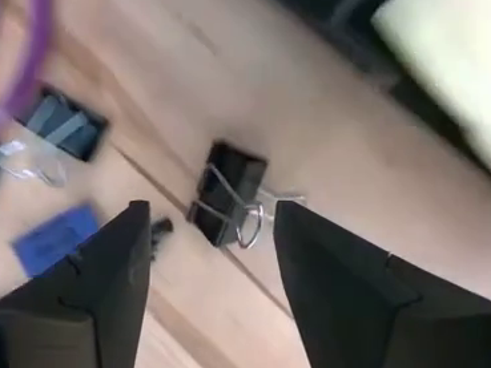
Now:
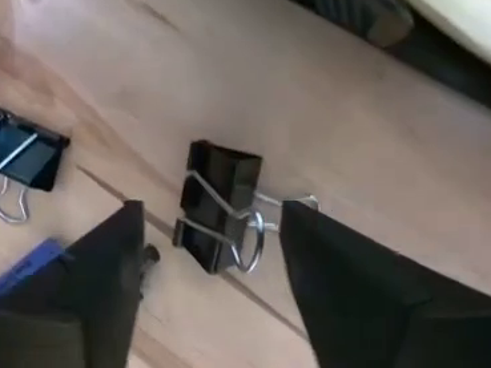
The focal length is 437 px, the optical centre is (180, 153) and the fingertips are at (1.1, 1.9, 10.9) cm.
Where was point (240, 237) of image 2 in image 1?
[242, 221]
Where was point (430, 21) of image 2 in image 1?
[415, 81]
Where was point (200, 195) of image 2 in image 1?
[214, 183]
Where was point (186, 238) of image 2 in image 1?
[198, 217]
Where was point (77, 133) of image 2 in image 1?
[117, 118]
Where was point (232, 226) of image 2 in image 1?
[237, 211]
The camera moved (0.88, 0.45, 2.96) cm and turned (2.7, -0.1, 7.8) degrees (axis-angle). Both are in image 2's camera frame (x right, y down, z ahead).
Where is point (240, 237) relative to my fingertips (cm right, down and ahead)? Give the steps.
In image 1: (242, 221)
Lens distortion: small
Without the rotation = (242, 221) rotated by (-2.7, 0.1, -7.8) degrees = (253, 233)
Disparity in x = 253 - 240 = 13 px
Pixels from centre = 253 - 180 = 73 px
Depth = (focal length * move right - pixels from centre * move ahead) / disparity = (437 * 0.88 - 73 * 2.96) / 13 = (384.56 - 216.08) / 13 = 168.48 / 13 = 13.0 cm
Right of the camera = (x - centre x) * depth / focal length = (240 - 180) * 13.0 / 437 = 1.8 cm
Down from the camera = (y - centre y) * depth / focal length = (237 - 153) * 13.0 / 437 = 2.5 cm
From the fingertips = (right, down, depth) - fingertips = (1.8, 2.5, 13.0) - (1.1, 1.9, 10.9) = (0.7, 0.6, 2.1) cm
Would the fingertips close on that exact spot? no
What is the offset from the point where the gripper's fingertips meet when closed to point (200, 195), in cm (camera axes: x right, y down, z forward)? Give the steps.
In image 1: (214, 183)
Lens distortion: small
Without the rotation = (214, 183) rotated by (-2.7, 0.1, -7.8) degrees = (220, 199)
Disparity in x = 220 - 200 = 20 px
Pixels from centre = 220 - 180 = 40 px
Depth = (focal length * move right - pixels from centre * move ahead) / disparity = (437 * 0.88 - 40 * 2.96) / 20 = (384.56 - 118.4) / 20 = 266.16 / 20 = 13.3 cm
Right of the camera = (x - centre x) * depth / focal length = (200 - 180) * 13.3 / 437 = 0.6 cm
Down from the camera = (y - centre y) * depth / focal length = (195 - 153) * 13.3 / 437 = 1.3 cm
From the fingertips = (right, down, depth) - fingertips = (0.6, 1.3, 13.3) - (1.1, 1.9, 10.9) = (-0.5, -0.6, 2.4) cm
Would the fingertips close on that exact spot? no
